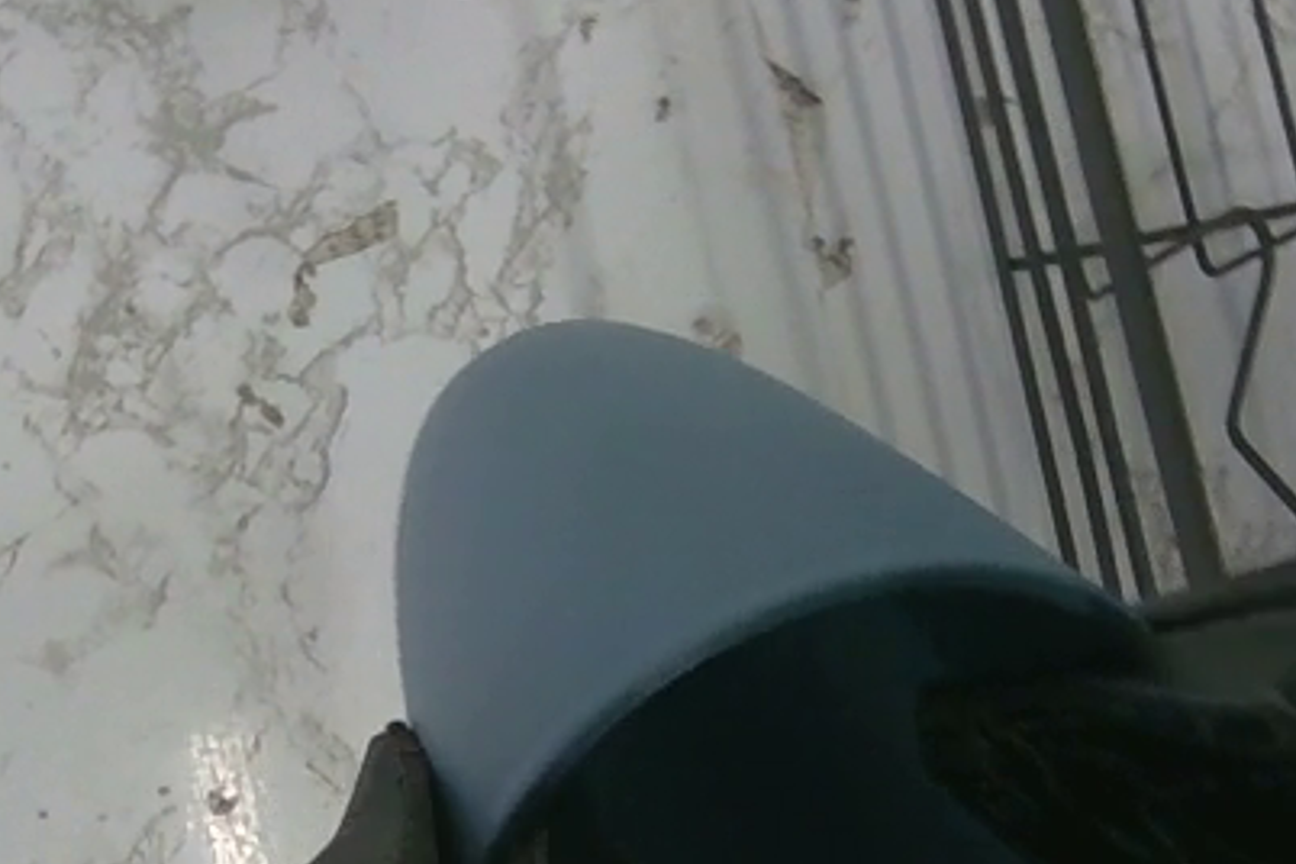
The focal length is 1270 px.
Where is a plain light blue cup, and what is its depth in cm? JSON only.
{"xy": [688, 598], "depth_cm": 11.9}
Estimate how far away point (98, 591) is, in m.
0.317
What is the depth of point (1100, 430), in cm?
32.1
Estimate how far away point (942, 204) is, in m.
0.324
